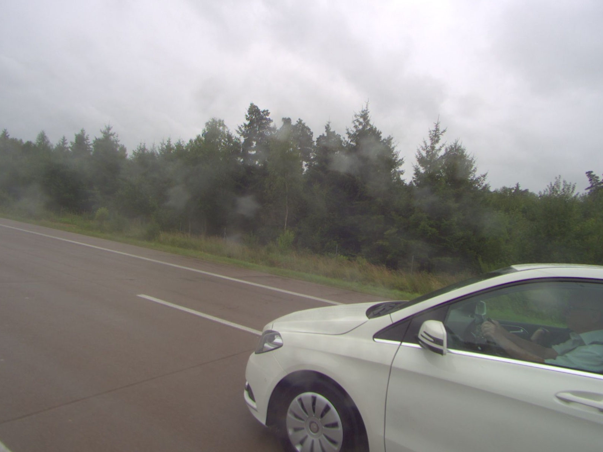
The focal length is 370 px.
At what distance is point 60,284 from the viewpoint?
23.5 ft

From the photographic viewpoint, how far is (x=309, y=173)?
150 ft

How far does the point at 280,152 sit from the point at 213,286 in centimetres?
2061

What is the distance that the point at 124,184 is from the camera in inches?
1750

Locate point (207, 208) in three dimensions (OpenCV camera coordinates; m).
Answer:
(-8.16, -1.42, 32.51)

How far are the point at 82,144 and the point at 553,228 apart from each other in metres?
56.3

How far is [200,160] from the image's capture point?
32.8m

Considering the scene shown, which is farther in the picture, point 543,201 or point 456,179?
point 456,179

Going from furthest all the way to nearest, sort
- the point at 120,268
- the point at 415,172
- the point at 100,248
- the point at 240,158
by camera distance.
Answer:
the point at 240,158
the point at 415,172
the point at 100,248
the point at 120,268

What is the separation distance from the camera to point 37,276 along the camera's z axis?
7554mm

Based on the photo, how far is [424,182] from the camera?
937 inches

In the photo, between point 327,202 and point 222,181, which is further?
point 222,181

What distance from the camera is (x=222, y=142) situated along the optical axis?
3629 cm

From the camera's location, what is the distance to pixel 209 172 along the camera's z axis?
3240 cm

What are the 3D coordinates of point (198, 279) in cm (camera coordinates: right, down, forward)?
(-277, 138, 1000)

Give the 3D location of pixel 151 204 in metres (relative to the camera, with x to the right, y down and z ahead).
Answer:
(-14.62, -2.04, 36.63)

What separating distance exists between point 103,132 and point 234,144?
1117 inches

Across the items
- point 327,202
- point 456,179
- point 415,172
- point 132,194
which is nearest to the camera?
point 415,172

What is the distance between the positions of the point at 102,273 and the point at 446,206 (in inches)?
824

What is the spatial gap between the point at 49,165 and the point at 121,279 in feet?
155

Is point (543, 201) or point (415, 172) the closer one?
point (543, 201)

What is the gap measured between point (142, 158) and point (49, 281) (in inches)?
1801

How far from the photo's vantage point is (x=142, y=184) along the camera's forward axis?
4254 centimetres
